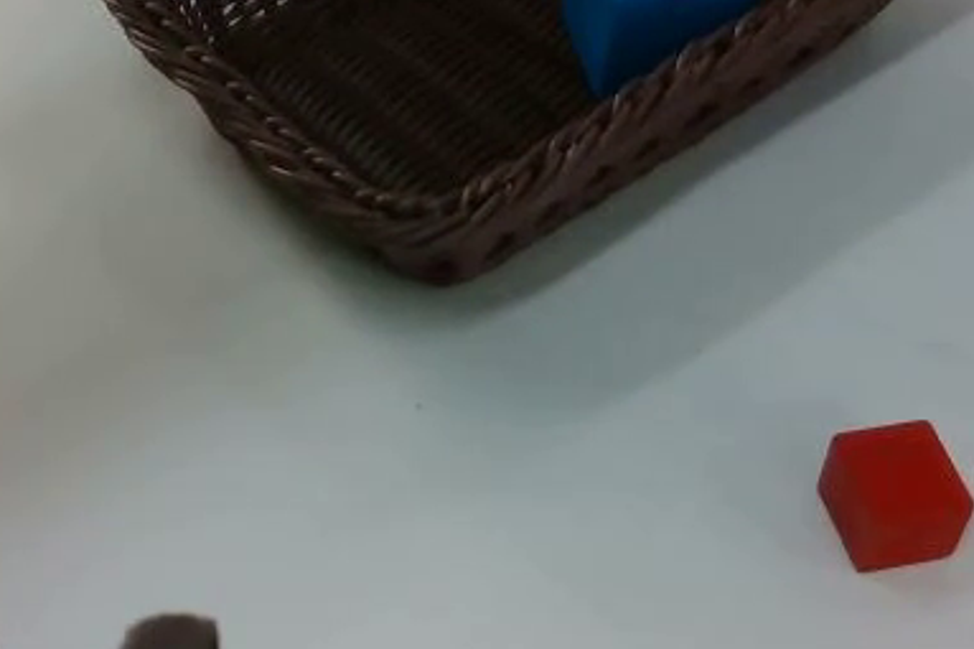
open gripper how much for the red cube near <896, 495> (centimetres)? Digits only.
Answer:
3.8
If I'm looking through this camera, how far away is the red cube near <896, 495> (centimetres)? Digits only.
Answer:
42.7
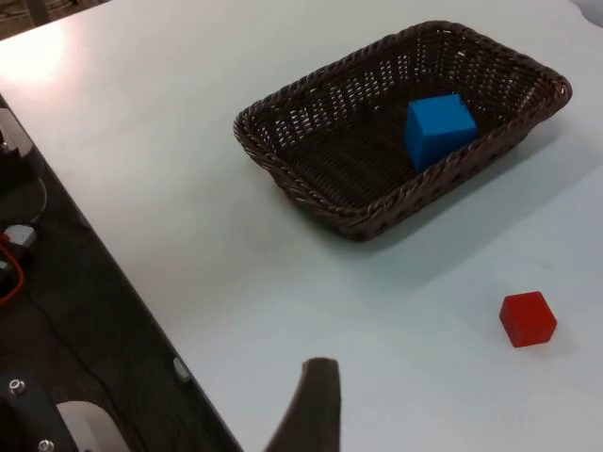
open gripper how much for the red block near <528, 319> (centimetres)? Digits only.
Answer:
3.9
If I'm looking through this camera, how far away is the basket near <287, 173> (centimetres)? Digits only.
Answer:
49.4
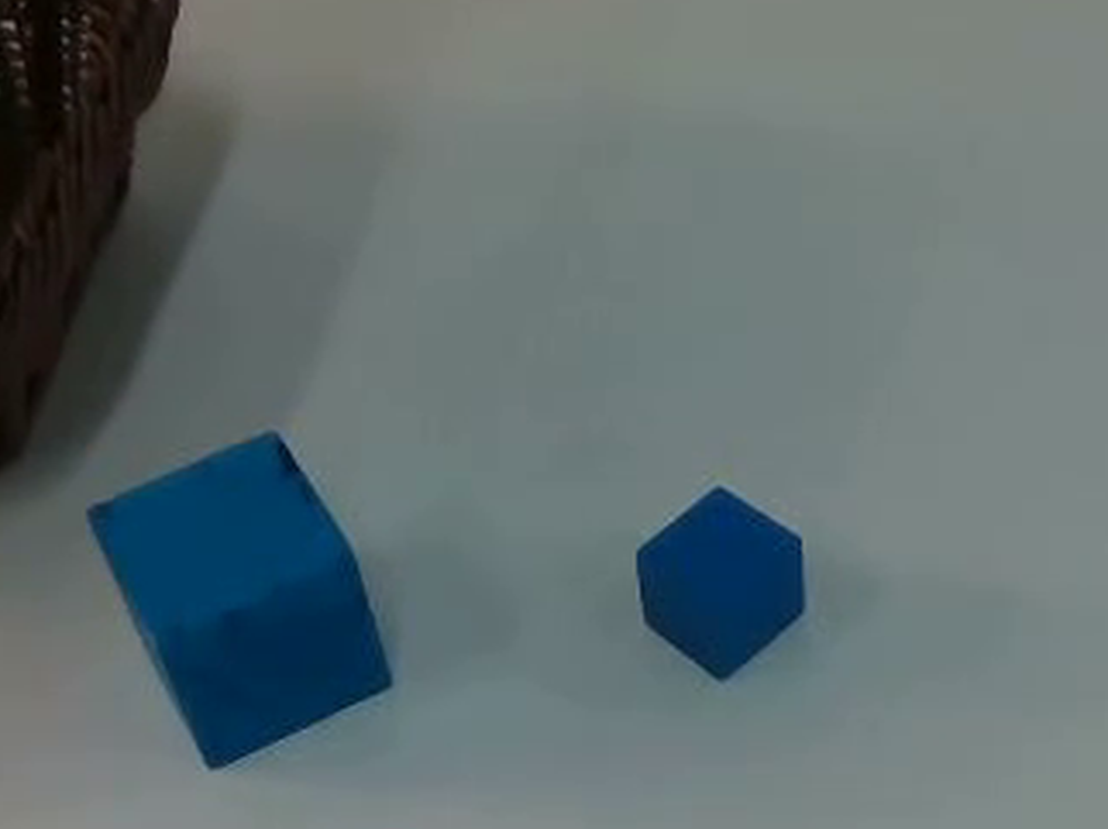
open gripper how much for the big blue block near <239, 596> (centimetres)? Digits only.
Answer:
4.9
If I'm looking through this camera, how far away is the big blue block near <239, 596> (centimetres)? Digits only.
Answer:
47.0
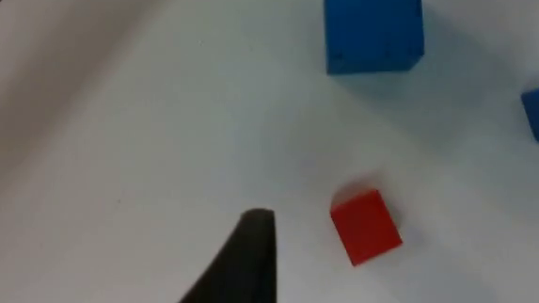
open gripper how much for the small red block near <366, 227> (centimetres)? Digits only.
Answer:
2.7
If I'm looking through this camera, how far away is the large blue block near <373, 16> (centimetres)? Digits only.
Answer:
28.8
